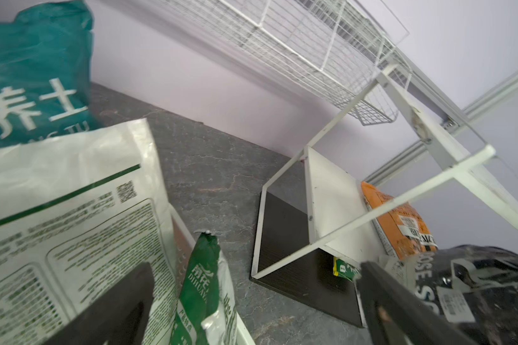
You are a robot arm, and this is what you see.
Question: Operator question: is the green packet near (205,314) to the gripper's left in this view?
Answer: yes

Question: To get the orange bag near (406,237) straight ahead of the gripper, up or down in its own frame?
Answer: Shift down.

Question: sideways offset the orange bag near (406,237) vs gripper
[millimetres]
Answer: Roughly 247 millimetres right.

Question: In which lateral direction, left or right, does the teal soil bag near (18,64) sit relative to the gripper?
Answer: That's left.

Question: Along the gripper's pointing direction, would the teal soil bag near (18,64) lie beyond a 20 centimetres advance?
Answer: no

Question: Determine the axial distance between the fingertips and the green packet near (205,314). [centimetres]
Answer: Close to 2.5 centimetres.

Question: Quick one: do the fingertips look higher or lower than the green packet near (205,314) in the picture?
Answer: The fingertips are higher in the picture.

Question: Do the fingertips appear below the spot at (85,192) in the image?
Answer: Yes.

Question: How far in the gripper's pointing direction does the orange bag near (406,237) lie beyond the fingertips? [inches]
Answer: 7.4 inches.

